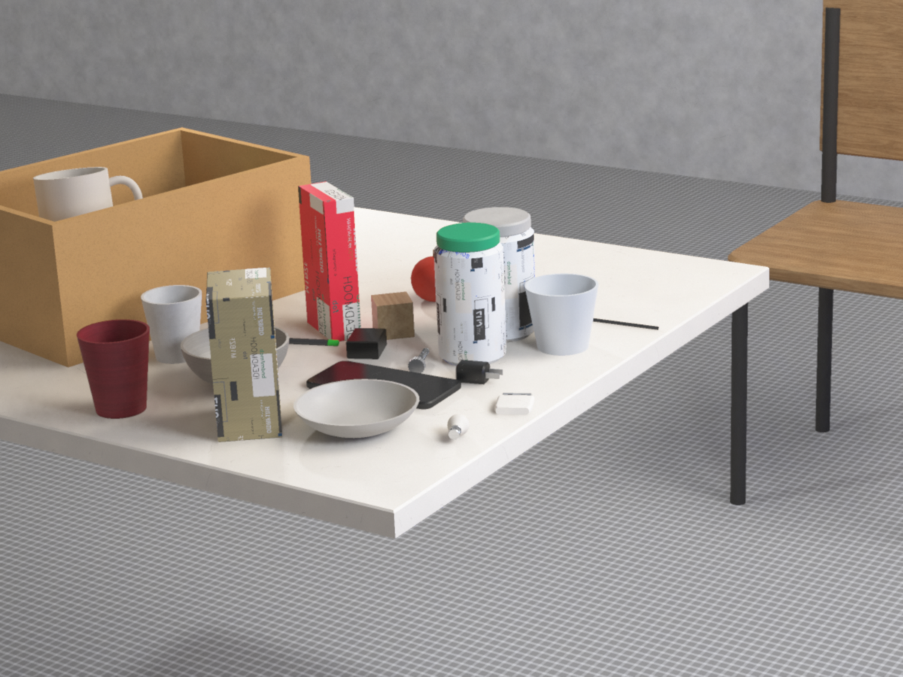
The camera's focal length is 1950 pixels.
Query: The cup located at (117, 365) — depth? Report lengths in meters.
Result: 2.05
Query: For this image, determine the depth of the box located at (243, 354). Report lengths in meters.
Result: 1.97
Query: What's the camera depth reading for the bowl located at (357, 407)? Report lengths in meters.
Result: 2.06
Query: Depth of point (332, 130) minus depth of point (375, 381)? Report lengths in meters.
Result: 4.15
Query: the depth at point (858, 607)? Report lengths in meters.
Result: 3.08
Query: Depth order question: does point (250, 404) come after point (107, 179) going away from the camera?
Result: no
